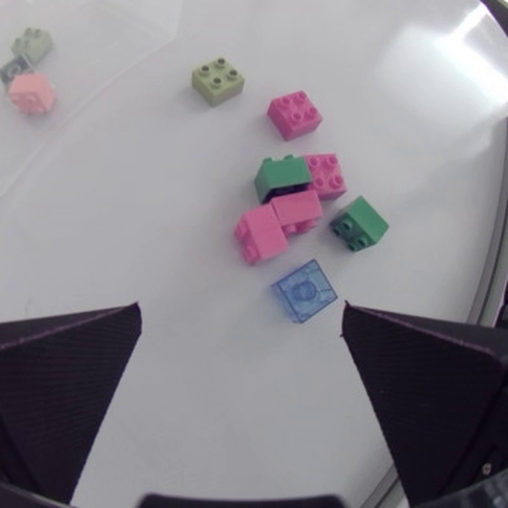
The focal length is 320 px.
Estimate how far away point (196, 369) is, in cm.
20.1
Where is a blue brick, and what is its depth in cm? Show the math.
Pixel: (305, 294)
Edge pixels: (283, 306), (327, 277)
Size in pixels = √((327 - 283)² + (306 - 277)²) = 53 px
Physical size ≈ 3.5 cm
Depth = focal length × physical size / size in pixels = 320 × 3.5 / 53 = 21.1 cm
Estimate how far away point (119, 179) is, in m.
0.22
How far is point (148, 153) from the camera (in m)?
0.23
